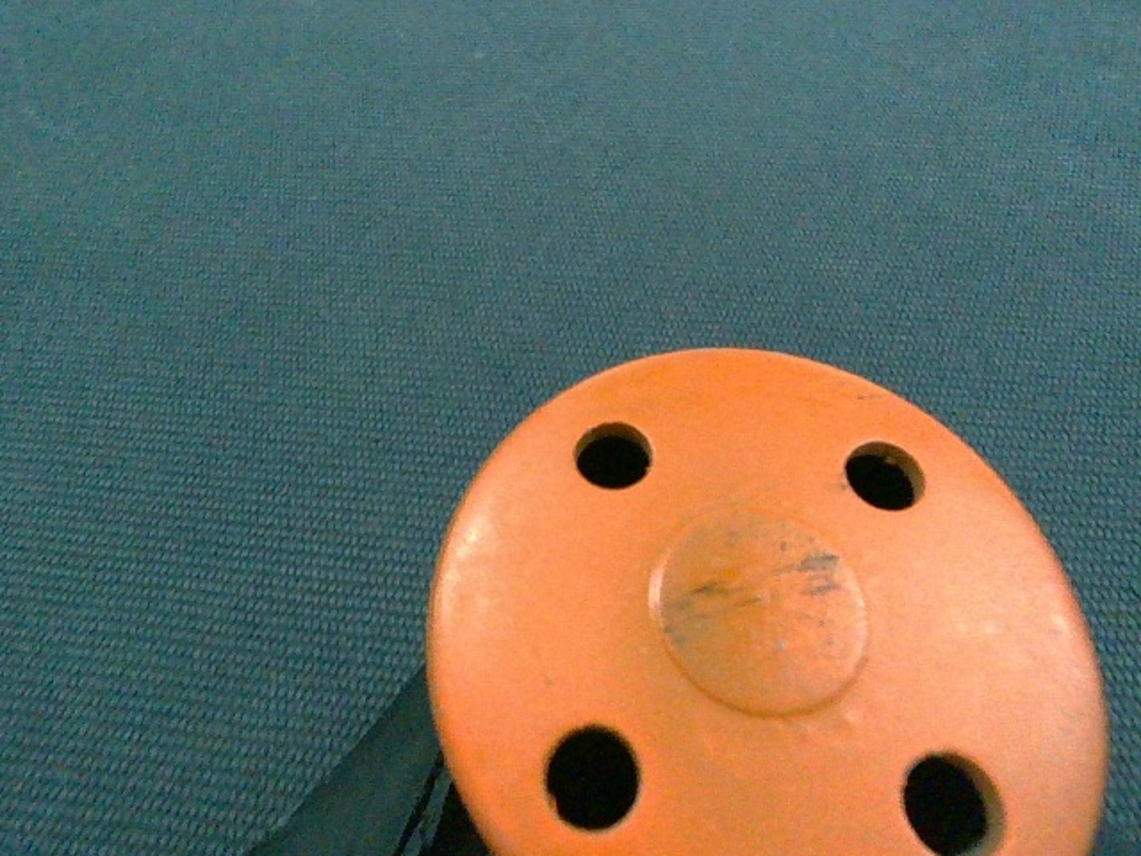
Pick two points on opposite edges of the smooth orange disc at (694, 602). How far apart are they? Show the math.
Actual size ≈ 5.9 cm
Edge pixels: (432, 602), (1075, 602)
Apparent size = 1075 − 432 = 643 px
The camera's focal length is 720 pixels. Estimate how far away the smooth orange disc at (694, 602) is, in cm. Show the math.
Distance from the camera = focal length × actual size ÷ apparent size = 720 × 5.9 ÷ 643 = 6.6 cm
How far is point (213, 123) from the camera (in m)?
0.226
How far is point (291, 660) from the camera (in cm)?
12.9
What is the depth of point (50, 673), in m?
0.129
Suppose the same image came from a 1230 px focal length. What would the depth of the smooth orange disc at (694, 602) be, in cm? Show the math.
Distance from the camera = focal length × actual size ÷ apparent size = 1230 × 5.9 ÷ 643 = 11.3 cm
